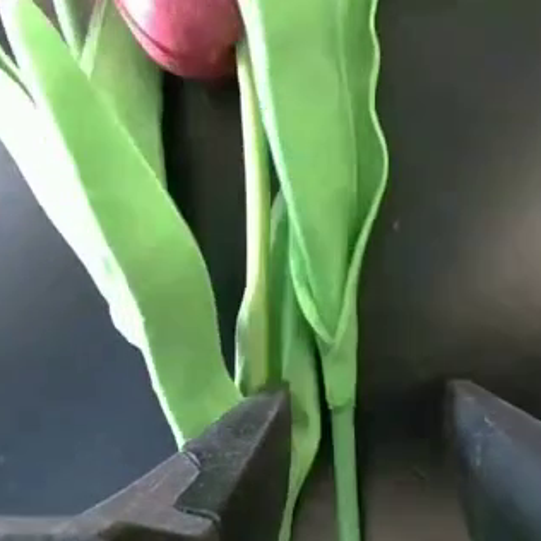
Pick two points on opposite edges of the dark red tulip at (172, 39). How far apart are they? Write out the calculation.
Real size ~ 1.9 cm
Endpoints: (136, 39), (238, 39)
Size in pixels = 238 - 136 = 102 px
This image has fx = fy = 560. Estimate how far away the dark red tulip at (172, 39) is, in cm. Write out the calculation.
Distance from the camera = focal length * real size / size in pixels = 560 * 1.9 / 102 = 10.4 cm
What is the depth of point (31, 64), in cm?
8.8
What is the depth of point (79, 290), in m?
0.12
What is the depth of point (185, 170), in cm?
11.6
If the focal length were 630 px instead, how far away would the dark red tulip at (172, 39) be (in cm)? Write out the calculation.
Distance from the camera = focal length * real size / size in pixels = 630 * 1.9 / 102 = 11.7 cm
